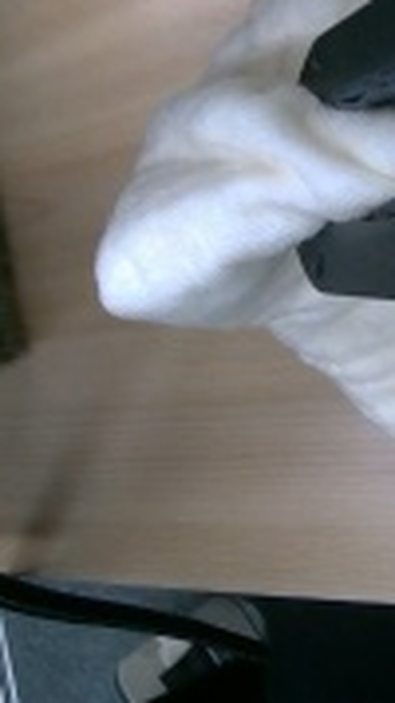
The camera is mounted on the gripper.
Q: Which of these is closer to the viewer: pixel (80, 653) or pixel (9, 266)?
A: pixel (9, 266)
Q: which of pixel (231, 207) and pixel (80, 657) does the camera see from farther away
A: pixel (80, 657)
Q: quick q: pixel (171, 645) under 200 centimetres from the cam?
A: yes
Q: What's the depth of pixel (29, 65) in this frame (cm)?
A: 27
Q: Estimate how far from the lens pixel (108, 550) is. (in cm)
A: 29
